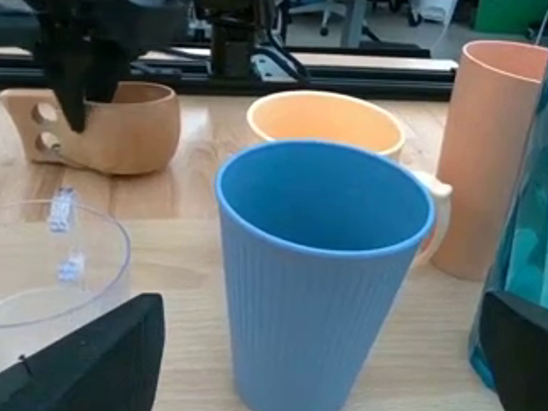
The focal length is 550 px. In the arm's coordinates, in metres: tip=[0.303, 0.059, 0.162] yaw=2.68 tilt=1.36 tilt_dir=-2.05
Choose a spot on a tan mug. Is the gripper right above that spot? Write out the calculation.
Tan mug: at (124, 144)
Where the gripper would land: below the picture
Offset right in the picture ~ -0.126 m
Offset up in the picture ~ 0.344 m
Picture right, in the arm's axes = (cos(yaw), sin(yaw)) = (cos(2.68), sin(2.68)) = (-0.895, 0.445)
Picture up, in the arm's axes = (-sin(yaw), cos(yaw)) = (-0.445, -0.895)
Move = offset right * picture right + offset up * picture up = -0.126 * (-0.895, 0.445) + 0.344 * (-0.445, -0.895) = (-0.040, -0.364) m
New position = tip + move = (0.303, 0.059) + (-0.040, -0.364) = (0.263, -0.305) m
Distance to move = sqrt((-0.040)**2 + (-0.364)**2) = 0.366 m
Lined up (within 0.02 m)? 0.366 >= 0.02, so no
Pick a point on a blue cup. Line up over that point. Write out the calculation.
Blue cup: at (327, 210)
Where the gripper would land: below the picture
Offset right in the picture ~ 0.019 m
Offset up in the picture ~ 0.130 m
Picture right, in the arm's axes = (cos(yaw), sin(yaw)) = (cos(2.68), sin(2.68)) = (-0.895, 0.445)
Picture up, in the arm's axes = (-sin(yaw), cos(yaw)) = (-0.445, -0.895)
Move = offset right * picture right + offset up * picture up = 0.019 * (-0.895, 0.445) + 0.130 * (-0.445, -0.895) = (-0.075, -0.108) m
New position = tip + move = (0.303, 0.059) + (-0.075, -0.108) = (0.228, -0.049) m
Distance to move = sqrt((-0.075)**2 + (-0.108)**2) = 0.131 m
Already lined up (within 0.02 m)? 0.131 >= 0.02, so no
